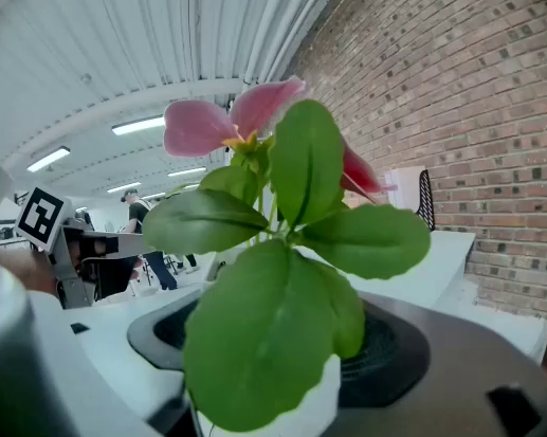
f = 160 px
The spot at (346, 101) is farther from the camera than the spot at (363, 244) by 86 cm.
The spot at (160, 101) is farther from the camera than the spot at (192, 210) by 158 cm.
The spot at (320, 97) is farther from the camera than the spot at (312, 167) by 108 cm.
